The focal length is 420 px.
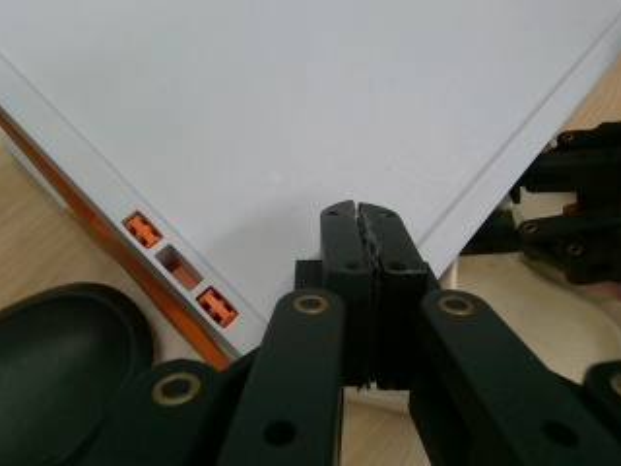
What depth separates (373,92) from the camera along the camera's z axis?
0.134 m

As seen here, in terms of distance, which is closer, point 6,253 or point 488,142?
point 488,142

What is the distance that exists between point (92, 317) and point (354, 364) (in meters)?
0.194

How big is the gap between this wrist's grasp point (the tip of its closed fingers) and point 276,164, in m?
0.030

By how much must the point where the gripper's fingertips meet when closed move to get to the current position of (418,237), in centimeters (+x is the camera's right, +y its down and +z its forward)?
(1.9, -0.1, 0.6)

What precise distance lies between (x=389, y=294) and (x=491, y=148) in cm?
8.1

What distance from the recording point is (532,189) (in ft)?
0.718

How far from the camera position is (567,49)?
0.159 metres

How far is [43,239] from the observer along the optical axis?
0.877ft

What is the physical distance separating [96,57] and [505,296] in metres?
0.289

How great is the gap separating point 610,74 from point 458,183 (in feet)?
1.388

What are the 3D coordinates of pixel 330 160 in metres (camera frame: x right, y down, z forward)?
(0.006, -0.021, 0.122)

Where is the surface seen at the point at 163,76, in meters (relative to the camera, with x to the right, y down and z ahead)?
(-0.042, -0.045, 0.122)

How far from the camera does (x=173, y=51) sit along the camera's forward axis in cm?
12.6

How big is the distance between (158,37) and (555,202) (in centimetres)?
33.1

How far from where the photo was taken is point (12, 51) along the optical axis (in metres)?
0.117

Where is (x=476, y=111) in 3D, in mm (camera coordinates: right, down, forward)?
(55, -40, 139)

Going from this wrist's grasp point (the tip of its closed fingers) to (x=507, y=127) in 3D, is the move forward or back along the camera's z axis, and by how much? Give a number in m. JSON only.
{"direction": "forward", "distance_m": 0.028}

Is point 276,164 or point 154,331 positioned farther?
point 154,331

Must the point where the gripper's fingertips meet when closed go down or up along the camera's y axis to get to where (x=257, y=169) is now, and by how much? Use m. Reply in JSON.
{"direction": "up", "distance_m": 0.019}

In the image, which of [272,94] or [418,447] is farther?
[418,447]

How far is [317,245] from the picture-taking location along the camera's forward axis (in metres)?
0.099

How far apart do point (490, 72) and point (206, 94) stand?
3.84 inches

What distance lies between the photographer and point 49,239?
26.8 cm

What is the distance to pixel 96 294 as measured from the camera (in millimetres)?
235

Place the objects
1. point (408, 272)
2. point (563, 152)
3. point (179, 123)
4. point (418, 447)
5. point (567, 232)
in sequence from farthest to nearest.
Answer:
1. point (418, 447)
2. point (563, 152)
3. point (567, 232)
4. point (179, 123)
5. point (408, 272)

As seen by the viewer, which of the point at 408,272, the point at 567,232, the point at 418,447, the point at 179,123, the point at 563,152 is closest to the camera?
the point at 408,272
